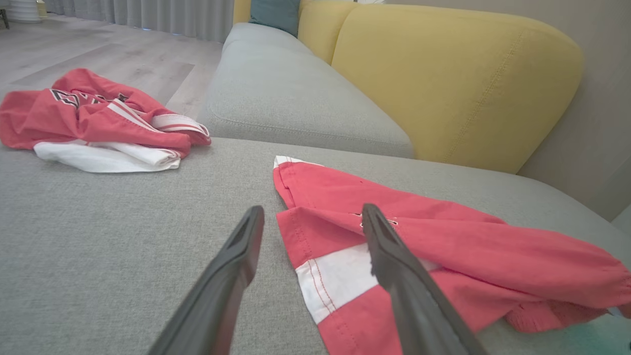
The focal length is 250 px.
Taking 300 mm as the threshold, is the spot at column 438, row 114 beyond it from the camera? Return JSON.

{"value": true}

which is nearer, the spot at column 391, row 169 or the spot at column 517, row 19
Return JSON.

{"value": "spot at column 391, row 169"}

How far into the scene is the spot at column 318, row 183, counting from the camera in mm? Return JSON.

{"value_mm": 284}

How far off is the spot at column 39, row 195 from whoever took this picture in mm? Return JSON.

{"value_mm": 204}

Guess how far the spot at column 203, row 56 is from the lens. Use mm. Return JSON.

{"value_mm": 2382}

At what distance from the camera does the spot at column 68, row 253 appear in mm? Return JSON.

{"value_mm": 166}

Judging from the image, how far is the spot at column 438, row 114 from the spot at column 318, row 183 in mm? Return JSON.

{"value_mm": 543}

